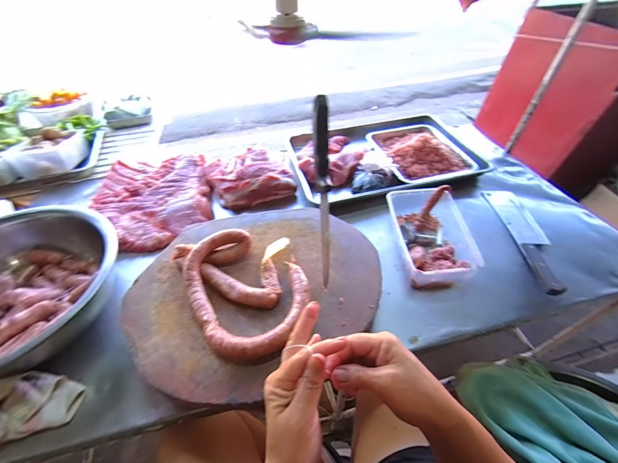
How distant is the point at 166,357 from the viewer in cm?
43.3

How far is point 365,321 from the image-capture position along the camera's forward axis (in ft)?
1.555

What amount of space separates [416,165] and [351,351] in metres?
0.710

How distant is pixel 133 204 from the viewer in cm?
74.7

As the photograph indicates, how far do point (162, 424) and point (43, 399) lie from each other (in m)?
0.190

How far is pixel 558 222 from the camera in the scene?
0.776 metres

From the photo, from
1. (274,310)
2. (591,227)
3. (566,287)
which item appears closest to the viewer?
(274,310)

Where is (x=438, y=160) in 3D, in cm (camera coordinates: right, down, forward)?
(40.9, -22.6, 89.2)

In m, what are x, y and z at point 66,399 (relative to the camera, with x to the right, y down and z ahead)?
(-0.400, 0.278, 0.465)

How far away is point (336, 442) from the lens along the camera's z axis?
0.928 meters

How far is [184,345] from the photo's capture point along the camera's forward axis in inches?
17.56

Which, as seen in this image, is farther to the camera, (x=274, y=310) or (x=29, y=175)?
(x=29, y=175)

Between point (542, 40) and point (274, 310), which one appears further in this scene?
point (542, 40)

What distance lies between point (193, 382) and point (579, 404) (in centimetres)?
69.9

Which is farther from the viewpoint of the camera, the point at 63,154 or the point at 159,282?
the point at 63,154

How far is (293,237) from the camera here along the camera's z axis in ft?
1.997

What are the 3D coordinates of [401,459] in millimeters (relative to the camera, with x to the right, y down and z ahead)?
(146, 363, 448)

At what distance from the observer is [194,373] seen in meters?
0.416

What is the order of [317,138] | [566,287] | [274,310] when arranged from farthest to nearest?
1. [566,287]
2. [274,310]
3. [317,138]

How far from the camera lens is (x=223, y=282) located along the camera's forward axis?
0.501 metres

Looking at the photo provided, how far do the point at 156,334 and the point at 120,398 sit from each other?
0.141 m

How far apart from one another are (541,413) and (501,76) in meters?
1.812

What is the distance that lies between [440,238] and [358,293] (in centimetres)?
30.0
